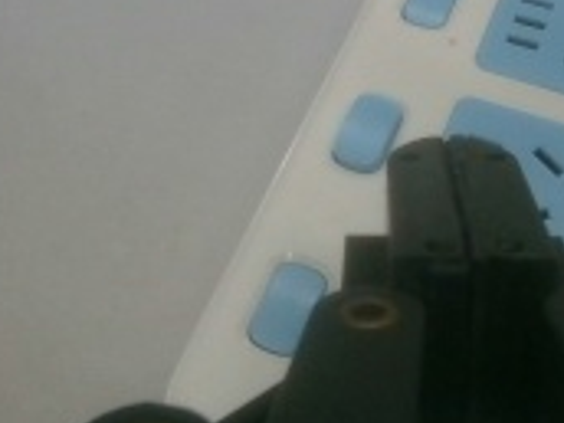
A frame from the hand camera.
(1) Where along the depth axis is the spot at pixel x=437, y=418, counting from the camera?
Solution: Around 8.0 centimetres.
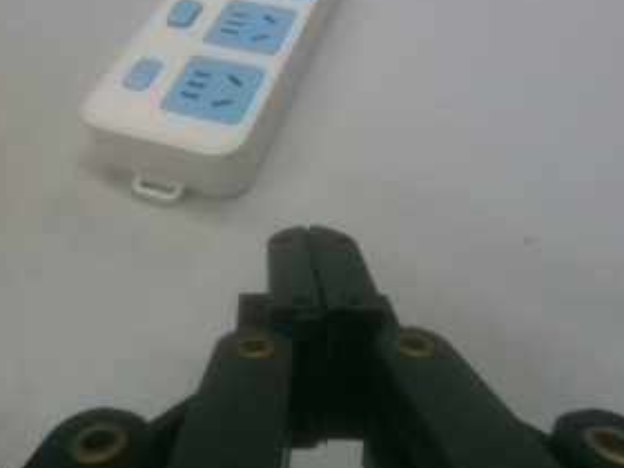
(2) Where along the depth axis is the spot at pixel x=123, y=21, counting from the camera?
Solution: Around 26.0 centimetres.
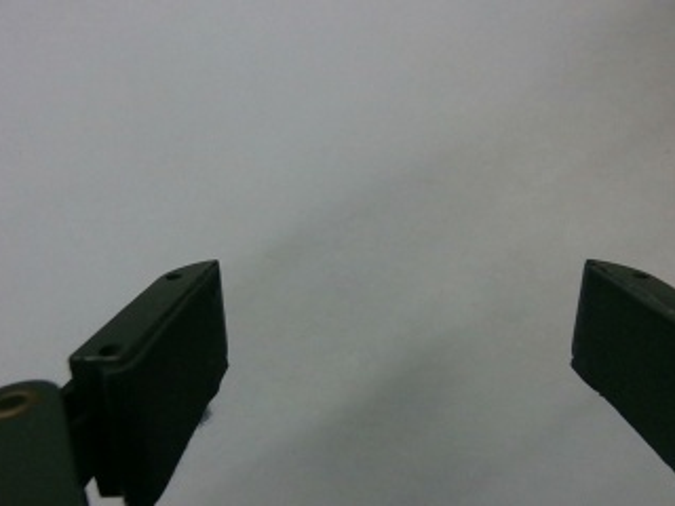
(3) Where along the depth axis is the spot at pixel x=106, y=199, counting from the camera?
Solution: Around 21.1 centimetres.
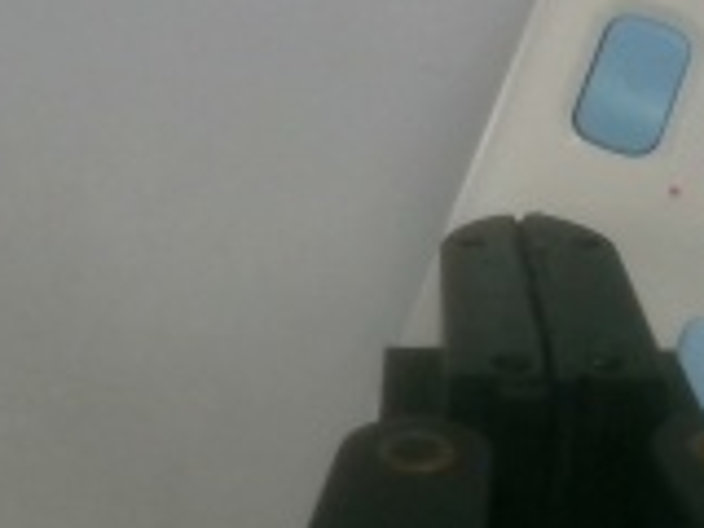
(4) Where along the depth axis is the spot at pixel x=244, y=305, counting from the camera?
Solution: Around 15.2 centimetres.
